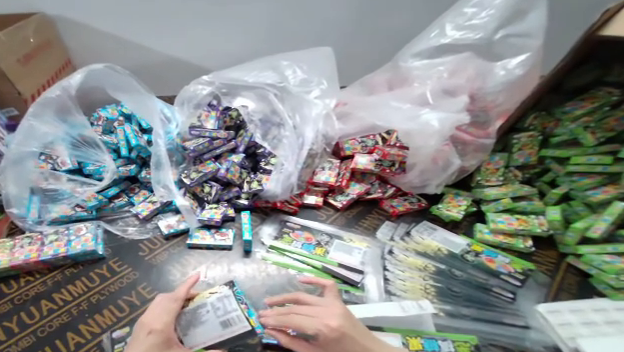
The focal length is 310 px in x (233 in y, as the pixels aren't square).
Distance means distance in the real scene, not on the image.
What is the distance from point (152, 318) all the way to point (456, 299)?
45.4 cm

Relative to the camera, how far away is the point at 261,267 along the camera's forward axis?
514mm

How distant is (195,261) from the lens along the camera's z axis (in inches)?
19.40

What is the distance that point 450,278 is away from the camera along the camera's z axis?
558 mm

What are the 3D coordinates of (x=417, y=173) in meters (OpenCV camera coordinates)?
(0.180, 0.000, 0.656)

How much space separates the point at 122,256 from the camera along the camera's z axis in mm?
478

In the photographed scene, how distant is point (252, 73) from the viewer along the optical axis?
2.039ft

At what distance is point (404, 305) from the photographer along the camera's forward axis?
1.532ft

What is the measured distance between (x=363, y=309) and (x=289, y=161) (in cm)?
33.5

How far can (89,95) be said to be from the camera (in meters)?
0.73

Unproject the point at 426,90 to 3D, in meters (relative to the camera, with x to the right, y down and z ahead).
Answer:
(0.163, -0.171, 0.584)

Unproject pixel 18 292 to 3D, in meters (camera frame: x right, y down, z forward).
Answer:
(-0.471, 0.246, 0.378)

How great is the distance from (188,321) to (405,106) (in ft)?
1.74

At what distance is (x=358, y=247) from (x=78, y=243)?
494 millimetres

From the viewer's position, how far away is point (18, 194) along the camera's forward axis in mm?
474

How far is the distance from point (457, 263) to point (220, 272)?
0.40 metres

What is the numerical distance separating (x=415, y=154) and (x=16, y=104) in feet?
2.83

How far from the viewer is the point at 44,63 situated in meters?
0.73
